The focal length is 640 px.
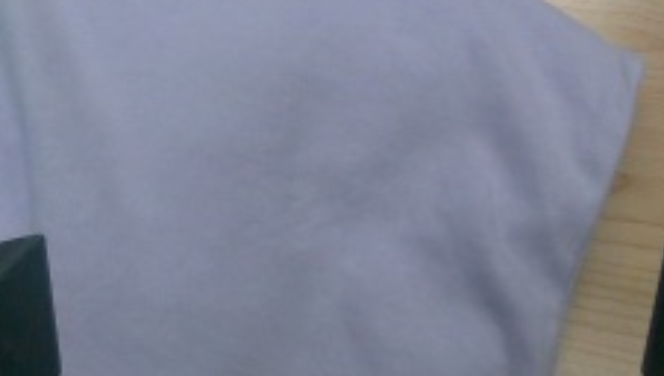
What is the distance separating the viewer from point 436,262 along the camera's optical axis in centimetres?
15.4

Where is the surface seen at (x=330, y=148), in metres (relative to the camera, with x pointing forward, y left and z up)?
(0.165, 0.001, 0.010)

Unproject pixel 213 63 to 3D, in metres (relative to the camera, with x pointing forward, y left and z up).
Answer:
(0.175, 0.033, 0.034)

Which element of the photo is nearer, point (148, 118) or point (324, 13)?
point (148, 118)

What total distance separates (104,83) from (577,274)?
13.0 cm

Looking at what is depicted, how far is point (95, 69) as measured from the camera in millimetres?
171

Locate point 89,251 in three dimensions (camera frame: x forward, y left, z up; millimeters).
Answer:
(140, 54, -14)

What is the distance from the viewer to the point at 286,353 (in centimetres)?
13.9

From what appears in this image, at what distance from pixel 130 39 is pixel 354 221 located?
0.270 feet

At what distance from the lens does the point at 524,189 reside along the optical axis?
161 mm

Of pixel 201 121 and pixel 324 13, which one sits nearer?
pixel 201 121

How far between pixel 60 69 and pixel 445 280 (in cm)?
11.5

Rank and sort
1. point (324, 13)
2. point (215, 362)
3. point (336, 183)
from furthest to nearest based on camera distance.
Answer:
point (324, 13) → point (336, 183) → point (215, 362)

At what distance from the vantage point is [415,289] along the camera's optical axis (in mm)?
150

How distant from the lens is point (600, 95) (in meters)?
0.173

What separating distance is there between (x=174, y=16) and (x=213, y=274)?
0.082 metres

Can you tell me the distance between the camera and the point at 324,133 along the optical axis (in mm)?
167

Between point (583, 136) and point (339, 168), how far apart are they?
0.205ft

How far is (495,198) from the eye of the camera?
161 mm

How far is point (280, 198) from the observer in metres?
0.156

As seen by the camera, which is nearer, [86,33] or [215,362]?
[215,362]

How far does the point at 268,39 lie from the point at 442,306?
0.087m

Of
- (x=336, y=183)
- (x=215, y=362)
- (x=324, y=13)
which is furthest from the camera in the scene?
(x=324, y=13)
